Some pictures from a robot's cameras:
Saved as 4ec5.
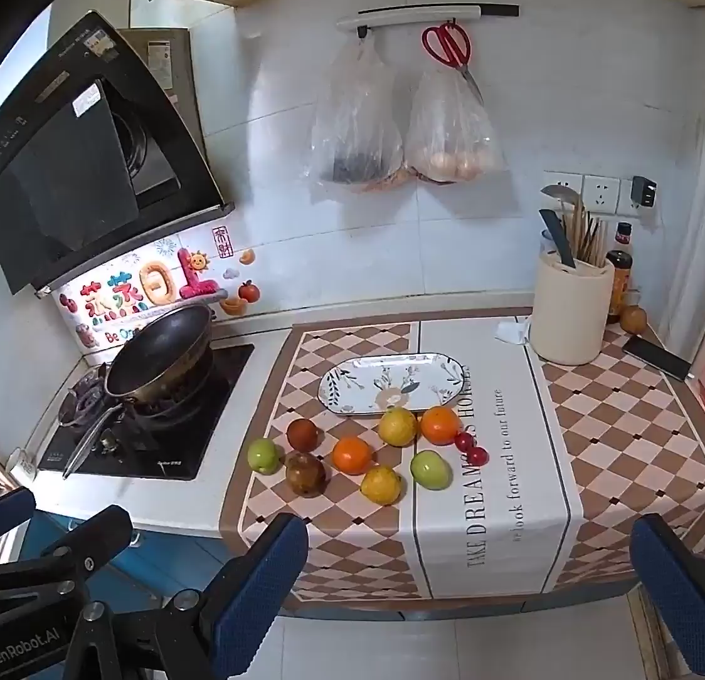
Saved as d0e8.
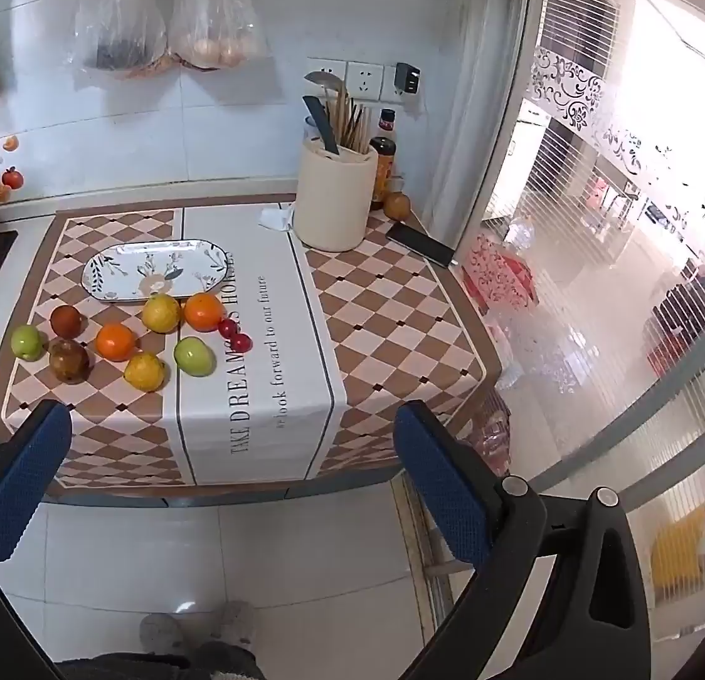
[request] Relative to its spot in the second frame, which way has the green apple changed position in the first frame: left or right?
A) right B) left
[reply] A) right
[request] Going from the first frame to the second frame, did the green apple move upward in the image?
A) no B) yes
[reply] B) yes
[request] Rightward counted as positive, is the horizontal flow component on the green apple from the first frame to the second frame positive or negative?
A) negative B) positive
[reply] A) negative
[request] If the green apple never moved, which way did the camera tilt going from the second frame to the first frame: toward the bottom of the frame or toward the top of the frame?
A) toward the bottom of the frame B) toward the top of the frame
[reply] B) toward the top of the frame
